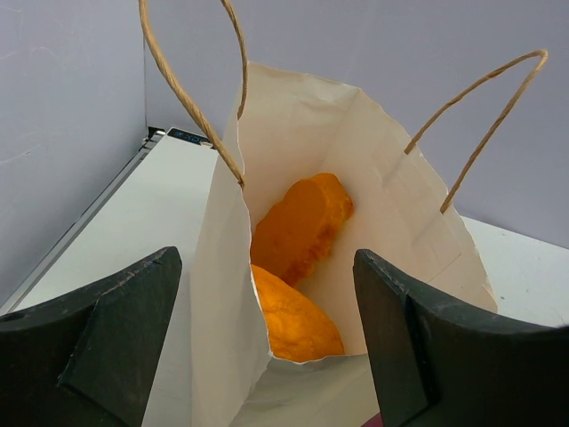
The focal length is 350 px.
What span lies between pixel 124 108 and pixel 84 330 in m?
0.638

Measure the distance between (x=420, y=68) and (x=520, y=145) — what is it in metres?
0.263

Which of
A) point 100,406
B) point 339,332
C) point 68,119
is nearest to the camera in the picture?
point 100,406

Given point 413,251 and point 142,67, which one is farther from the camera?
point 142,67

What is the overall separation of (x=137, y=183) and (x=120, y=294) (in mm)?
556

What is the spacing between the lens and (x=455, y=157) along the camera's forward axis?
2.332 feet

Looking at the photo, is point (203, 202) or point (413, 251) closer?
point (413, 251)

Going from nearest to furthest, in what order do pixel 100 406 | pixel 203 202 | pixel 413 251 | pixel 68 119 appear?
pixel 100 406 → pixel 413 251 → pixel 68 119 → pixel 203 202

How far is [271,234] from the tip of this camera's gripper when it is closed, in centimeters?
27.3

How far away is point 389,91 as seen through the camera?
64.3 centimetres

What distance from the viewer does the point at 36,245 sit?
0.472 metres

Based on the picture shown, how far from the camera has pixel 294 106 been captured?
1.132ft

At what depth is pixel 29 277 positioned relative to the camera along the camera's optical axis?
461 mm

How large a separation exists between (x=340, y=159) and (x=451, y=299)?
29.6 cm

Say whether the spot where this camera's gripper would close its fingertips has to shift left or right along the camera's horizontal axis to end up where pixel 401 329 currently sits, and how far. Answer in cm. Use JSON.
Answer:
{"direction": "right", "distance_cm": 3.7}

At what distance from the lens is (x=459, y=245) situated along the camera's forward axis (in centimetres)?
22.2

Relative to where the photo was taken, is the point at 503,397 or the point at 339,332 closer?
the point at 503,397

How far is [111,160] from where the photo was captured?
62.5cm

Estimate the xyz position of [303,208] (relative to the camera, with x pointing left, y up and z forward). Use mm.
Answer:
(-28, 9, 381)

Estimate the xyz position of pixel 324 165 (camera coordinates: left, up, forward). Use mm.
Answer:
(-53, 57, 394)

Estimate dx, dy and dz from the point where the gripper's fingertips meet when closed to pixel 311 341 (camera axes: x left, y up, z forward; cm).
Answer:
(-3.4, -9.0, 15.1)

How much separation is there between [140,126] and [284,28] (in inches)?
13.71

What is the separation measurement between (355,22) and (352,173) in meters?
0.359

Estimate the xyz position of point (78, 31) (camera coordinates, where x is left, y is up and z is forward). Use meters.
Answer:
(0.260, 0.242, 0.451)

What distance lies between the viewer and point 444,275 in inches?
8.82

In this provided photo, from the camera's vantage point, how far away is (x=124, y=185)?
1.960 feet

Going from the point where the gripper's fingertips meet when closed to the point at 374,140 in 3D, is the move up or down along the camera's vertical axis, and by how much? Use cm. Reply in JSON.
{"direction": "up", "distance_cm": 8.8}
